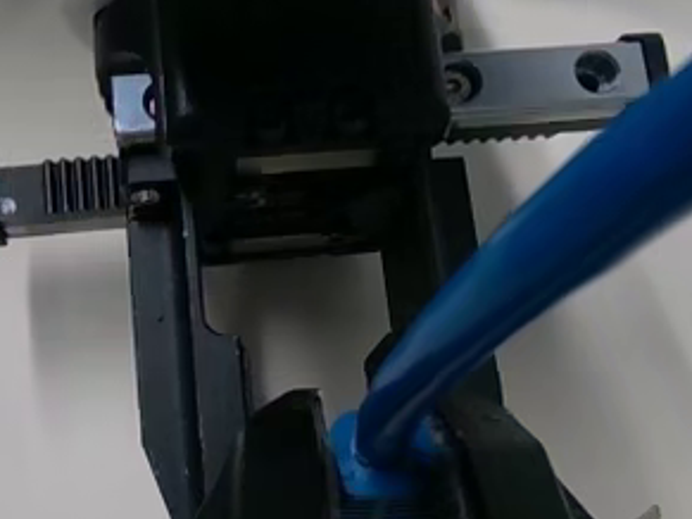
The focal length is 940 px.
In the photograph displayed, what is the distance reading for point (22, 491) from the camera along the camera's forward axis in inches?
5.94

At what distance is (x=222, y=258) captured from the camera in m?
0.15

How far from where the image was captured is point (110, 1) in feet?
0.42

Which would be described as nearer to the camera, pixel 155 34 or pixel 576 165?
pixel 576 165

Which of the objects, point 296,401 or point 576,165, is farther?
point 296,401

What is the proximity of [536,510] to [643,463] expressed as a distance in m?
0.10

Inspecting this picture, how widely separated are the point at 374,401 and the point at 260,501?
1.2cm

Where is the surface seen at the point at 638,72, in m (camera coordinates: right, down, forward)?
(0.041, -0.026, 0.139)

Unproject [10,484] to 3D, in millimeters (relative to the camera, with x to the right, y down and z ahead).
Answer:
(-56, 38, 152)

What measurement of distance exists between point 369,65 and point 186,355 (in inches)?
1.68

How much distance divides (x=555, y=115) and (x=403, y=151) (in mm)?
27

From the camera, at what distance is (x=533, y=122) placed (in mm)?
137

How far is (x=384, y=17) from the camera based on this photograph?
11.8 centimetres

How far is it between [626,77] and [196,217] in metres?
0.06

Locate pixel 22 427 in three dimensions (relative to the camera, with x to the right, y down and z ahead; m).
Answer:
(-0.056, 0.029, 0.157)

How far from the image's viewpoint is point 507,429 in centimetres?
8.1

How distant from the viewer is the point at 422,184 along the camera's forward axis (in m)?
0.13

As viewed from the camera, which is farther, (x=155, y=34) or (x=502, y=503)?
(x=155, y=34)

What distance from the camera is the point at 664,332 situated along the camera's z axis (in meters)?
0.17

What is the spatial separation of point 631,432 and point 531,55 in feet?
0.23

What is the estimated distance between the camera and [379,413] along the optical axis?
0.08 meters
